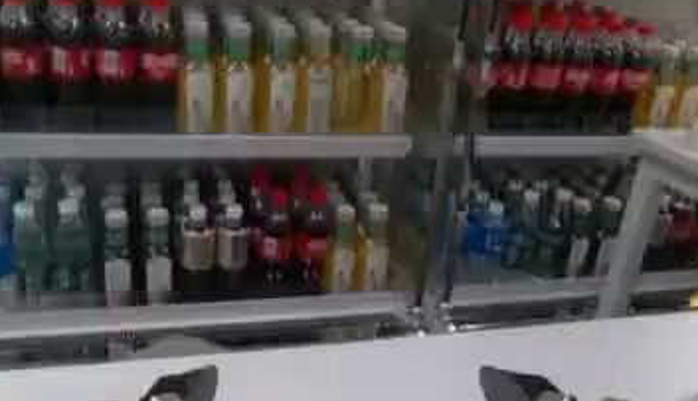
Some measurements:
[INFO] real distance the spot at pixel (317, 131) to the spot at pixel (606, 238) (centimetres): 72
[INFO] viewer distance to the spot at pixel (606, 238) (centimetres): 149
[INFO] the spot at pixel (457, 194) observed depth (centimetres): 123
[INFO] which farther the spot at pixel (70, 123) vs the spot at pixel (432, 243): spot at pixel (432, 243)
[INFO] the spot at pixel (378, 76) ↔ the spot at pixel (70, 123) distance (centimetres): 55
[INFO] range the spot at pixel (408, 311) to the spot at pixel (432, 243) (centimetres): 15
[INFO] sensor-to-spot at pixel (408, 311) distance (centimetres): 132
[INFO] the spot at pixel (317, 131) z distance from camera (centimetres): 121
